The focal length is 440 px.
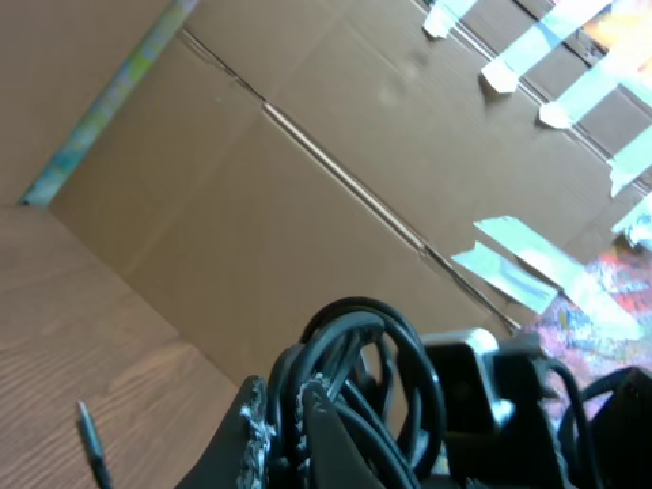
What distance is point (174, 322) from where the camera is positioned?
2.759ft

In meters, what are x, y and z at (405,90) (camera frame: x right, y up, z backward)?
(0.135, 0.264, -0.768)

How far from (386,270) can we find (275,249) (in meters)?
0.205

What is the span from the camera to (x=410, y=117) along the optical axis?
772 mm

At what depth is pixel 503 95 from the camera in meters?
0.761

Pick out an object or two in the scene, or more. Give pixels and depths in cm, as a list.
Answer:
- cardboard (264, 204): 80.3 cm

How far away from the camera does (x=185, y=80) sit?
2.590ft

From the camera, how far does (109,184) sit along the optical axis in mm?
822

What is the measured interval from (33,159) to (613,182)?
98.3cm

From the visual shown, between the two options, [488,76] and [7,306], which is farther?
[488,76]

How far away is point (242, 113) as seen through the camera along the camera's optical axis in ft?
2.586

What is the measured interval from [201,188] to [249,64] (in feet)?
0.780

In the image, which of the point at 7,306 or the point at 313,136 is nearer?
the point at 7,306

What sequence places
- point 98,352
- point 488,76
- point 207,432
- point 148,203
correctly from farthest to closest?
point 148,203 > point 488,76 > point 207,432 > point 98,352

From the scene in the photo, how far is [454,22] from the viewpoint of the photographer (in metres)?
0.752

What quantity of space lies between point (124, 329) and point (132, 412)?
17.2 cm

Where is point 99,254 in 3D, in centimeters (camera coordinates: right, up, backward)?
(-44.7, -2.0, -83.8)

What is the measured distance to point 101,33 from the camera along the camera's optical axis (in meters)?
0.641
